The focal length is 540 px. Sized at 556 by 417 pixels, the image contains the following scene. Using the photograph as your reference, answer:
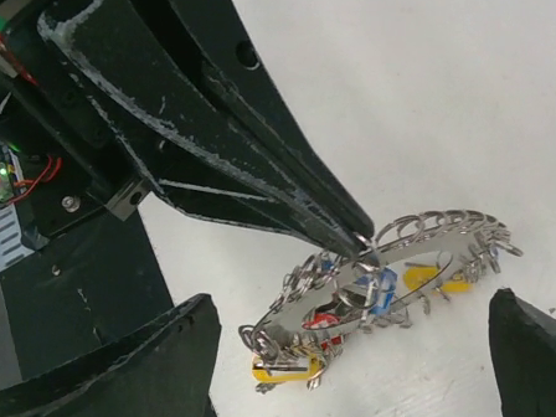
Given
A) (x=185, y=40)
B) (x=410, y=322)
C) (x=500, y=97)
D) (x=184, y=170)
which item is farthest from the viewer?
(x=500, y=97)

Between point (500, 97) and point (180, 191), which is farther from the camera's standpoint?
point (500, 97)

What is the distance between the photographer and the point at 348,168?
0.41 metres

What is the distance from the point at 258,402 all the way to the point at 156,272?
0.13m

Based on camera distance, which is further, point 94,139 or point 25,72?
point 94,139

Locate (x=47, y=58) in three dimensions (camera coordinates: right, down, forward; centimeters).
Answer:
(-6.0, -4.0, 15.5)

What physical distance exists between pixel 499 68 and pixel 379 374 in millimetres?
252

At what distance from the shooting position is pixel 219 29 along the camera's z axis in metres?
0.17

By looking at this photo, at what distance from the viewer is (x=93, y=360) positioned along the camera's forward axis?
0.325 ft

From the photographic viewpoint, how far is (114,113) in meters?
0.18

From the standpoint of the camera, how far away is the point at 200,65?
0.17 m

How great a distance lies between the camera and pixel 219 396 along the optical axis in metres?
0.37

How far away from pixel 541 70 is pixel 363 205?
17.4 centimetres

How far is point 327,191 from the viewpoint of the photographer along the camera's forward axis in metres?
0.19

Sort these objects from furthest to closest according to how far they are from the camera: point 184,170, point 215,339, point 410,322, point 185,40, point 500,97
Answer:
point 500,97 → point 410,322 → point 184,170 → point 185,40 → point 215,339

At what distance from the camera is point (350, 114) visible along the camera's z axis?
430 millimetres

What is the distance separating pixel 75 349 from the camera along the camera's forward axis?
422mm

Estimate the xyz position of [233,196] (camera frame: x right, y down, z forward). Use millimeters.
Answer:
(-16, -4, 205)

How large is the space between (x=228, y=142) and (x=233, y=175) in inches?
0.47

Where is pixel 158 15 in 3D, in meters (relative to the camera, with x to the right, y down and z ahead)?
(-0.035, -0.057, 0.170)

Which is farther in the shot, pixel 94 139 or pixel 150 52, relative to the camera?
pixel 94 139

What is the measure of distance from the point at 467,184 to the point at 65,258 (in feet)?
1.06

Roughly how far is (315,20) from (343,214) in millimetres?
327
